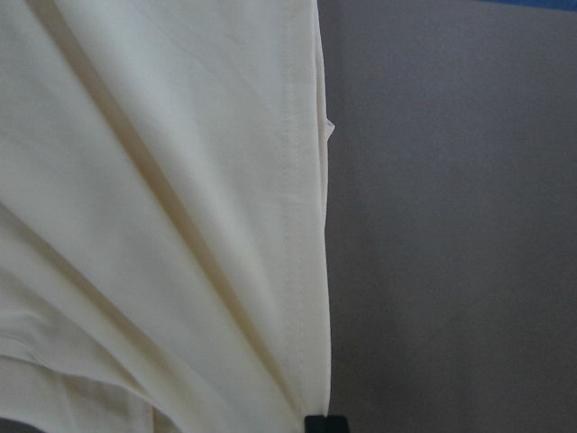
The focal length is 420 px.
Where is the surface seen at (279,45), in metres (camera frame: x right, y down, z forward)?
(-0.007, -0.105, 0.257)

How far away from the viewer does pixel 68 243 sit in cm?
20.0

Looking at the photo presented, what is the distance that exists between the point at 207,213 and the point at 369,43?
164mm

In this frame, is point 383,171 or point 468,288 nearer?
point 468,288

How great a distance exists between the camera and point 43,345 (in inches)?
7.50

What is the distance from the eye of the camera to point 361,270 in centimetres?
22.7

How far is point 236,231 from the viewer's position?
0.647 ft

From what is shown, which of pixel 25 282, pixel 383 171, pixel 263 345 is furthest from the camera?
pixel 383 171

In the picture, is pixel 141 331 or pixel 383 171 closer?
pixel 141 331

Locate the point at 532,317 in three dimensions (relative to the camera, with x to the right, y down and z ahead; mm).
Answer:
(126, 53, 216)

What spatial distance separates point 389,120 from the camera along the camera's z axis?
257 mm

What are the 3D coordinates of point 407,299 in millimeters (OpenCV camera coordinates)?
(62, 45, 222)

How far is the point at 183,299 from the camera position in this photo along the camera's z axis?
0.18 m

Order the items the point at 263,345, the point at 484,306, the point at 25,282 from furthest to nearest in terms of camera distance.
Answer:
the point at 484,306
the point at 25,282
the point at 263,345

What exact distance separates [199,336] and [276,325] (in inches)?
1.28

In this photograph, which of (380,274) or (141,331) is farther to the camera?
(380,274)

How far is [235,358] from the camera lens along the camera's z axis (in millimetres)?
168

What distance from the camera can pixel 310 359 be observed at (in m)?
0.17

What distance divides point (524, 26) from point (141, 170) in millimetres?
265

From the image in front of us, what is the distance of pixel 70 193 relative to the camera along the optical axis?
0.691 feet

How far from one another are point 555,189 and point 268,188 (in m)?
0.17

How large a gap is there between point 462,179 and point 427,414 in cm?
13.0

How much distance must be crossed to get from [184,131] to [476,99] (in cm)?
18.0
